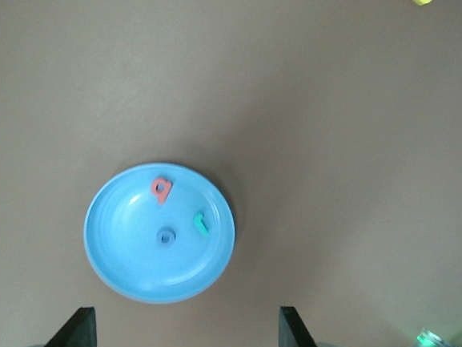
What's the depth of the blue plate in this frame? In mm, please.
Around 427 millimeters.
width of the blue plate? In mm, please.
Around 197 millimeters.
